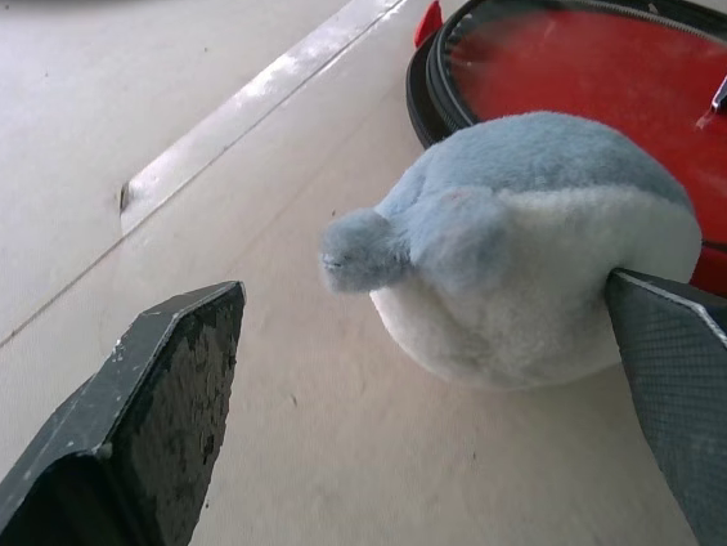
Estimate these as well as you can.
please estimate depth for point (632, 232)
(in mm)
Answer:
The camera is 95 mm from point (632, 232).
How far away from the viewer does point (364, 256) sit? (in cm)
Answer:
Estimated at 9.2 cm.
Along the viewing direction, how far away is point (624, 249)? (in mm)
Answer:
95 mm.
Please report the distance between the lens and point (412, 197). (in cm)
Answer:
10.2 cm, roughly.
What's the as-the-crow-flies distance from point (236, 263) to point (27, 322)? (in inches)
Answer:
I'd say 2.5 in.
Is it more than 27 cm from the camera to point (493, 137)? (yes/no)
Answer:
No
